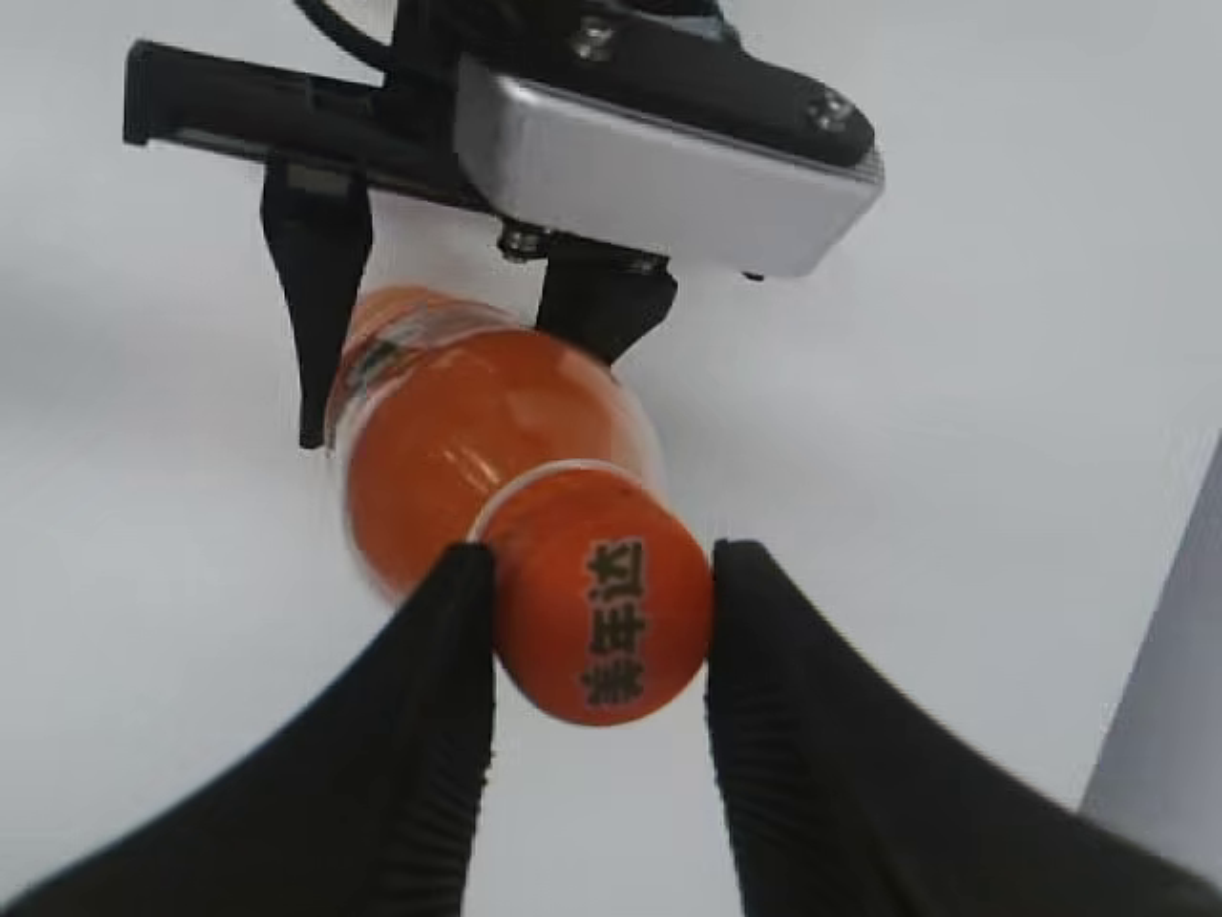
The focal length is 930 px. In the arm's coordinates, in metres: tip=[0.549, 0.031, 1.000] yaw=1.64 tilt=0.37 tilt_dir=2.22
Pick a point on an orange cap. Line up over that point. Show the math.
Orange cap: pixel (602, 612)
Going straight down, the gripper lands at: (606, 620)
Gap right in the image ≈ -0.005 m
Gap up in the image ≈ 0.006 m
Image right, in the arm's axes = (cos(yaw), sin(yaw)) = (cos(1.64), sin(1.64)) = (-0.069, 0.998)
Image up, in the arm's axes = (-sin(yaw), cos(yaw)) = (-0.998, -0.069)
Move = gap right × image right + gap up × image up = -0.005 × (-0.069, 0.998) + 0.006 × (-0.998, -0.069) = (-0.006, -0.005) m
New position = tip + move = (0.549, 0.031) + (-0.006, -0.005) = (0.543, 0.026) m
Distance to move = √((-0.006)² + (-0.005)²) = 0.008 m
Lined up before the move (within 0.02 m)? 0.008 < 0.02, so yes
